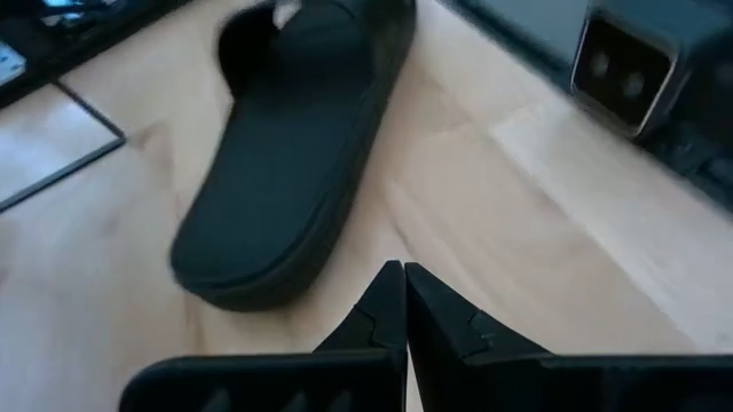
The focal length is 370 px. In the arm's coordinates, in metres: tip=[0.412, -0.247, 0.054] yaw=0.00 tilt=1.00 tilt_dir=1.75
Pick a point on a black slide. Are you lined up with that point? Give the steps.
Black slide: at (312, 72)
Going straight down, the gripper lands at: (430, 334)
Offset right in the picture ≈ -0.055 m
Offset up in the picture ≈ 0.158 m
Picture right, in the arm's axes = (cos(yaw), sin(yaw)) = (cos(0.00), sin(0.00)) = (1.000, 0.000)
Picture up, in the arm's axes = (-sin(yaw), cos(yaw)) = (0.000, 1.000)
Move = offset right × picture right + offset up × picture up = -0.055 × (1.000, 0.000) + 0.158 × (0.000, 1.000) = (-0.055, 0.158) m
Target = tip + move = (0.412, -0.247) + (-0.055, 0.158) = (0.357, -0.089) m
Distance to move = √((-0.055)² + 0.158²) = 0.167 m
Lined up (within 0.02 m)? 0.167 ≥ 0.02, so no
